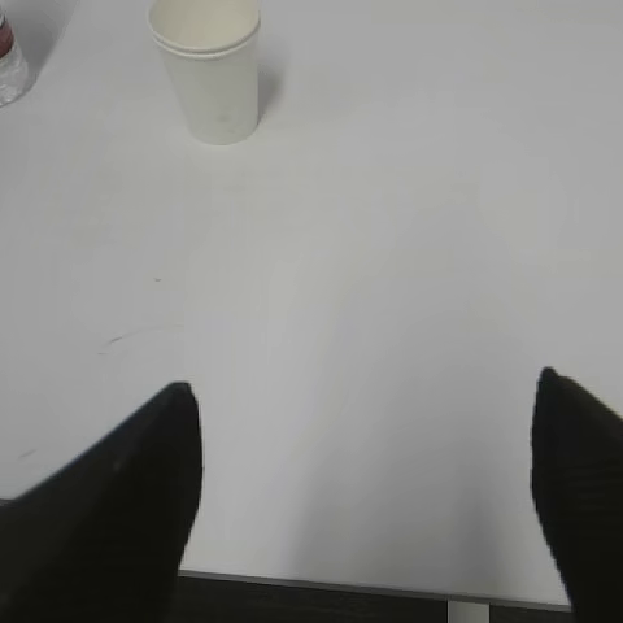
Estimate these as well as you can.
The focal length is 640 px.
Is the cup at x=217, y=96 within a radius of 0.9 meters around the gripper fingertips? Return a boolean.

True

